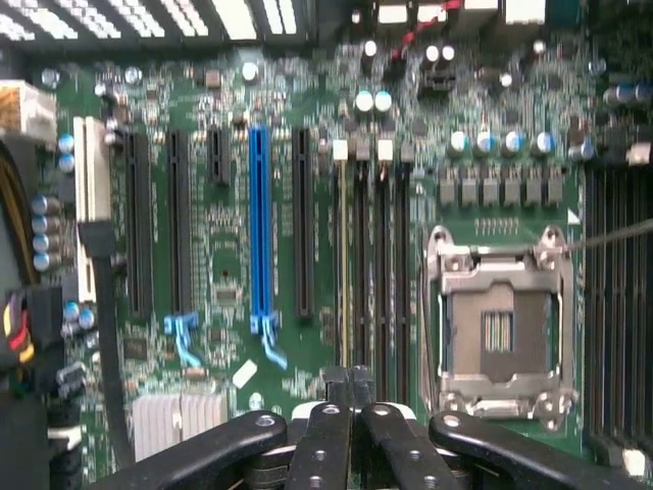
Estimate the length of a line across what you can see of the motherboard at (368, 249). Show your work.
Real size ≈ 26.7 cm
Edge pixels: (39, 267), (580, 238)
Size in the image = √((580 − 39)² + (267 − 238)²) = 542 px
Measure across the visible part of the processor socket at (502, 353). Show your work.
Real size ≈ 8.5 cm
Edge pixels: (499, 246), (504, 419)
Size in the image = √((504 − 499)² + (419 − 246)²) = 173 px
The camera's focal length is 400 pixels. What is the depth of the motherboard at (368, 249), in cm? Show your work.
Depth = focal length × real size ÷ size in the image = 400 × 26.7 ÷ 542 = 19.7 cm
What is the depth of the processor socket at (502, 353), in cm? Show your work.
Depth = focal length × real size ÷ size in the image = 400 × 8.5 ÷ 173 = 19.7 cm
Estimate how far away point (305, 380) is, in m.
0.20
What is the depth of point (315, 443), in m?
0.09
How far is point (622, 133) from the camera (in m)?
0.19
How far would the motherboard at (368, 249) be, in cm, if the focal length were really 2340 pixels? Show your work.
Depth = focal length × real size ÷ size in the image = 2340 × 26.7 ÷ 542 = 115.3 cm
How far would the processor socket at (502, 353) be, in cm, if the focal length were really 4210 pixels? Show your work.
Depth = focal length × real size ÷ size in the image = 4210 × 8.5 ÷ 173 = 206.8 cm
